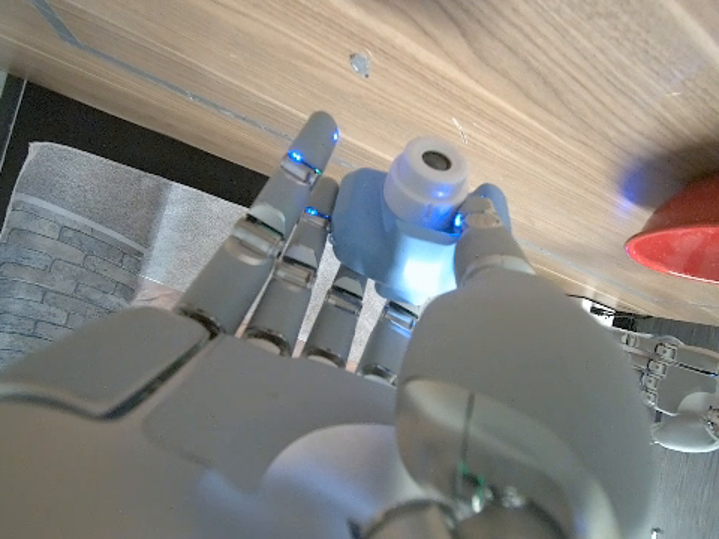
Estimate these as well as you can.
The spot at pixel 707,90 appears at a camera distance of 7 inches.
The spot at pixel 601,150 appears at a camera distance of 10 inches.
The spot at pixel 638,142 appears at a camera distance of 9 inches.
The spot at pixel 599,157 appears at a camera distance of 10 inches.
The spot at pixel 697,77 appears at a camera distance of 7 inches.
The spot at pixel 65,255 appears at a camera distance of 22 inches.
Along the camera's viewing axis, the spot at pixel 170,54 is 13 inches out.
